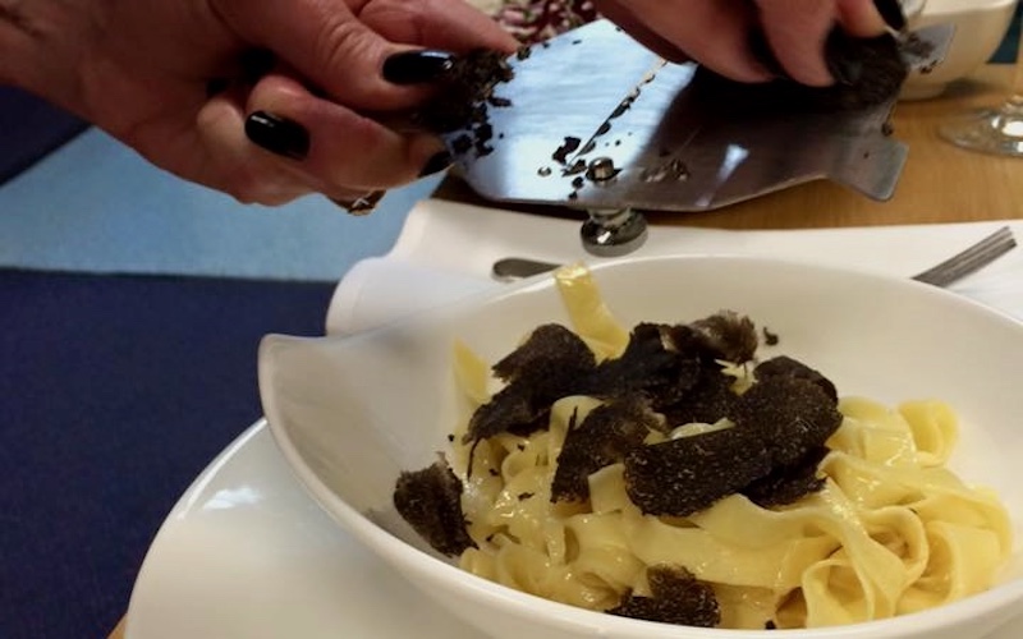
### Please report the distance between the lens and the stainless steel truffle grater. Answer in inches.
It's 22.3 in away.

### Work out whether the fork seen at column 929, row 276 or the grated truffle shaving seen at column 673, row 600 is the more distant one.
The fork, by depth.

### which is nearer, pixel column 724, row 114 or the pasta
The nearer one is the pasta.

